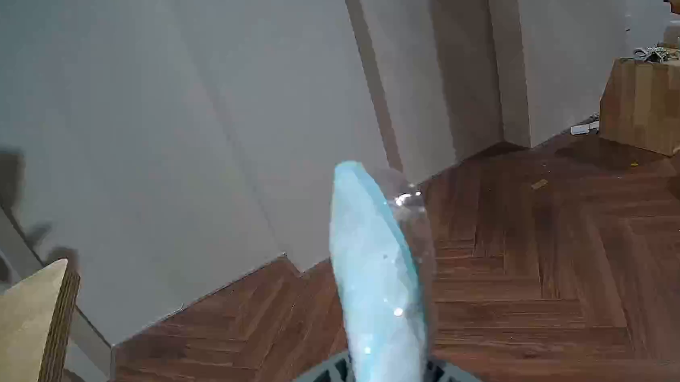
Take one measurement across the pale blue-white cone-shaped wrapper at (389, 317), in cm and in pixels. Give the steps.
Physical size ≈ 2.0 cm
Edge pixels: (344, 320), (425, 315)
Apparent size = √((425 - 344)² + (320 - 315)²) = 81 px
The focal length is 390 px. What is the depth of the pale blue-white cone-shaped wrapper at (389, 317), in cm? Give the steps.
Depth = focal length · physical size / apparent size = 390 · 2.0 / 81 = 9.6 cm
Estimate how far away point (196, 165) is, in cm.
135.6
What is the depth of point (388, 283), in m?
0.09
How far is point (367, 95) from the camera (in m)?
1.40
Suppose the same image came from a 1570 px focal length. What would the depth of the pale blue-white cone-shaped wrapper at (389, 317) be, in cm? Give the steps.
Depth = focal length · physical size / apparent size = 1570 · 2.0 / 81 = 38.8 cm
